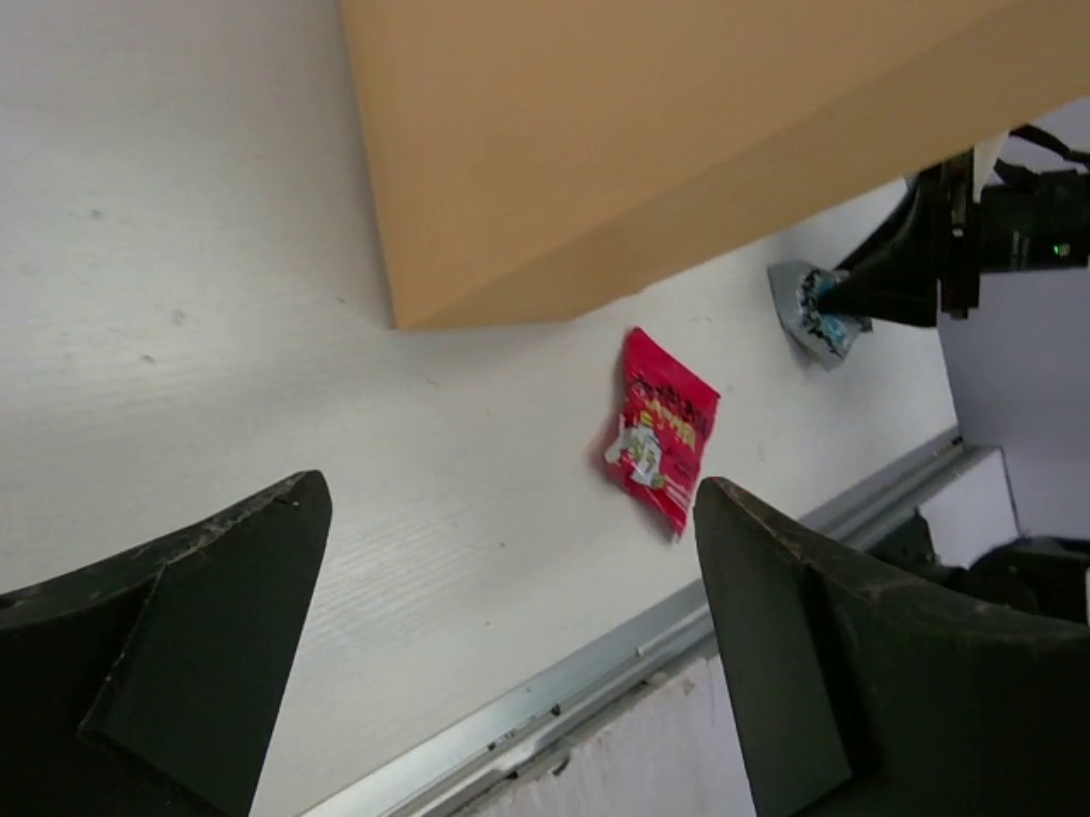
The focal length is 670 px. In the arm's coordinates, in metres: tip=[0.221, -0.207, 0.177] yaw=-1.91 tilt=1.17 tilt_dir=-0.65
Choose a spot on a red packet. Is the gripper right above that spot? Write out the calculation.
Red packet: at (668, 412)
Going straight down, the gripper lands at: (294, 510)
Gap right in the image ≈ 0.211 m
Gap up in the image ≈ 0.064 m
Image right, in the arm's axes = (cos(yaw), sin(yaw)) = (cos(-1.91), sin(-1.91)) = (-0.333, -0.943)
Image up, in the arm's axes = (-sin(yaw), cos(yaw)) = (0.943, -0.333)
Move = gap right × image right + gap up × image up = 0.211 × (-0.333, -0.943) + 0.064 × (0.943, -0.333) = (-0.010, -0.220) m
New position = tip + move = (0.221, -0.207) + (-0.010, -0.220) = (0.211, -0.427) m
Distance to move = √((-0.010)² + (-0.220)²) = 0.220 m
Lined up (within 0.02 m)? 0.220 ≥ 0.02, so no
